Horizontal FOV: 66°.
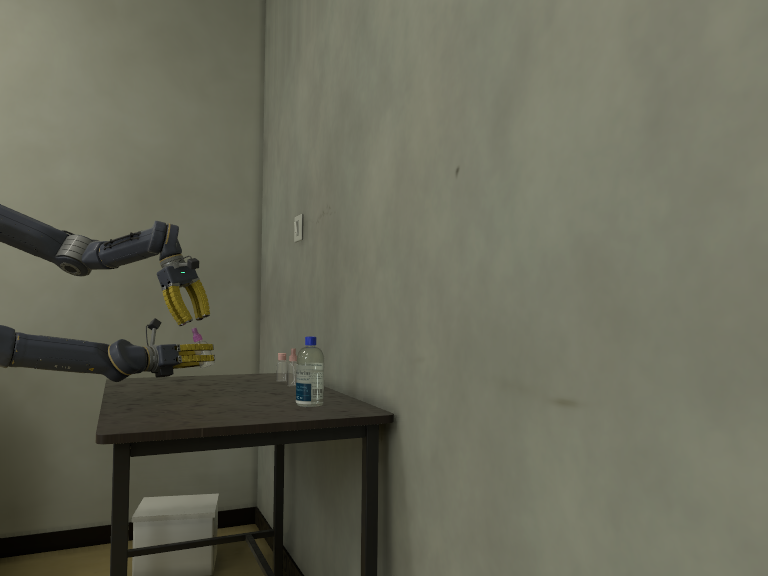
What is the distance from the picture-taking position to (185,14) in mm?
2558

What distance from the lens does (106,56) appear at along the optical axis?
7.966 ft

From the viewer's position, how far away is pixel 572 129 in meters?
0.831

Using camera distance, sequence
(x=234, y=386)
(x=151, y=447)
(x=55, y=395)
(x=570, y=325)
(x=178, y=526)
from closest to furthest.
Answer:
(x=570, y=325) → (x=151, y=447) → (x=234, y=386) → (x=178, y=526) → (x=55, y=395)

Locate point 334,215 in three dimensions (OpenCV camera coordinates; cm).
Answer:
(-14.6, -21.3, 175.7)

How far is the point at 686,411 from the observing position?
2.147ft

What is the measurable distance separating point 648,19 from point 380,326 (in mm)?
886

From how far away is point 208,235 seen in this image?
2.571 meters

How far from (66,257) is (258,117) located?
3.993 feet

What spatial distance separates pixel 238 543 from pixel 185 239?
4.146 ft

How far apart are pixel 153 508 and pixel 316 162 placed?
1.354m

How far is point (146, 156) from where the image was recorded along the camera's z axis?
2.479m

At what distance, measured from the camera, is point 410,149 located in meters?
1.301

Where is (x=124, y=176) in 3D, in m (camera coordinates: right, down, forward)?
(-1.062, -0.456, 2.443)

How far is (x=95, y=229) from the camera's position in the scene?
7.855ft

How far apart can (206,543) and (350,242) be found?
3.770ft

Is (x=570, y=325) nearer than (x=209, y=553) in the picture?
Yes

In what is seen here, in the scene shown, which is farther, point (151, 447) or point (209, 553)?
point (209, 553)

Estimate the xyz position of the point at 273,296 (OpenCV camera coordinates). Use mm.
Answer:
(-451, 35, 2434)

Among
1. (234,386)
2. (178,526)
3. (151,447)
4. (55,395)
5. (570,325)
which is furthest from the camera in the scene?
(55,395)

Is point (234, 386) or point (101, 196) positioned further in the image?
point (101, 196)

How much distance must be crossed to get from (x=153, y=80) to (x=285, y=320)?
1182 millimetres

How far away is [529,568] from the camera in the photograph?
89.5 centimetres
